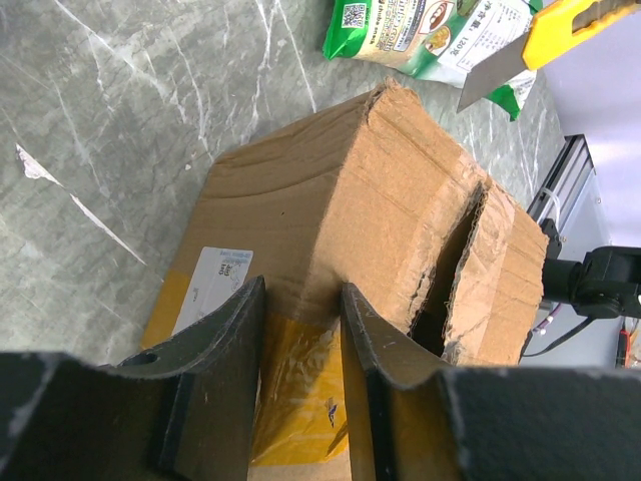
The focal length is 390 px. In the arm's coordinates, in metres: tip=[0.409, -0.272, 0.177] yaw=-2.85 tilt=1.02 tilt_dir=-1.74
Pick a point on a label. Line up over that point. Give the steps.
Label: pixel (221, 268)
Going straight down, the gripper lands at: (303, 289)
Gap right in the picture ~ -0.008 m
Gap up in the picture ~ 0.004 m
Picture right, in the arm's axes = (cos(yaw), sin(yaw)) = (cos(-2.85), sin(-2.85)) = (-0.958, -0.287)
Picture up, in the arm's axes = (-sin(yaw), cos(yaw)) = (0.287, -0.958)
Move = gap right * picture right + gap up * picture up = -0.008 * (-0.958, -0.287) + 0.004 * (0.287, -0.958) = (0.009, -0.002) m
Target = tip + move = (0.409, -0.272) + (0.009, -0.002) = (0.418, -0.274) m
Length of the move = sqrt(0.009**2 + (-0.002)**2) = 0.009 m
Lined up already (within 0.02 m)? 0.009 < 0.02, so yes
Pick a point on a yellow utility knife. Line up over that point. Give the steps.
Yellow utility knife: pixel (568, 22)
Going straight down, the gripper lands at: (303, 289)
Gap right in the picture ~ 0.076 m
Gap up in the picture ~ 0.101 m
Picture right, in the arm's axes = (cos(yaw), sin(yaw)) = (cos(-2.85), sin(-2.85)) = (-0.958, -0.287)
Picture up, in the arm's axes = (-sin(yaw), cos(yaw)) = (0.287, -0.958)
Move = gap right * picture right + gap up * picture up = 0.076 * (-0.958, -0.287) + 0.101 * (0.287, -0.958) = (-0.044, -0.119) m
Target = tip + move = (0.409, -0.272) + (-0.044, -0.119) = (0.365, -0.391) m
Length of the move = sqrt((-0.044)**2 + (-0.119)**2) = 0.127 m
Lined up already (within 0.02 m)? 0.127 >= 0.02, so no
